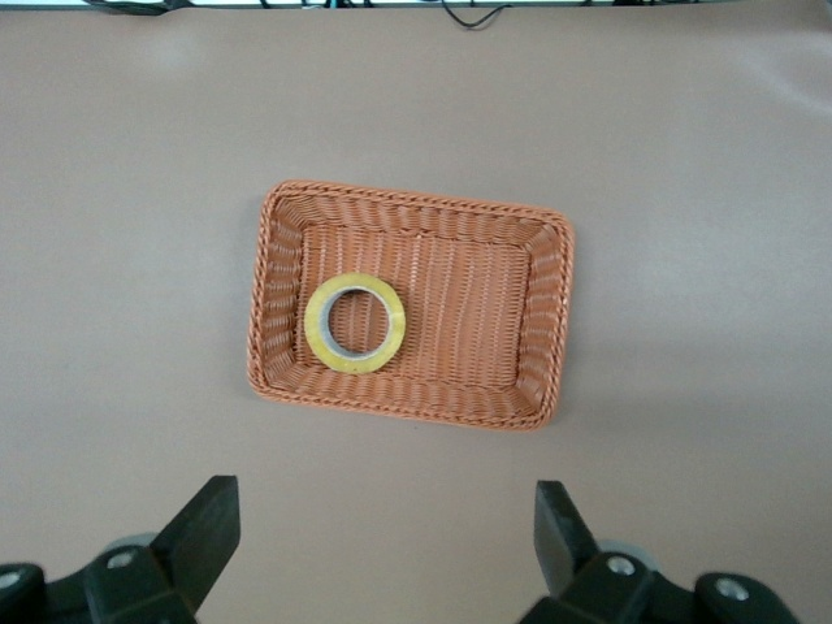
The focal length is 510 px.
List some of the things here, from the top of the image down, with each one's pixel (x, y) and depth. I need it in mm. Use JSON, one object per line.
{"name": "brown wicker basket", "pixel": [484, 287], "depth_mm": 609}
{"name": "yellow tape roll", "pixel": [319, 338], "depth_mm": 570}

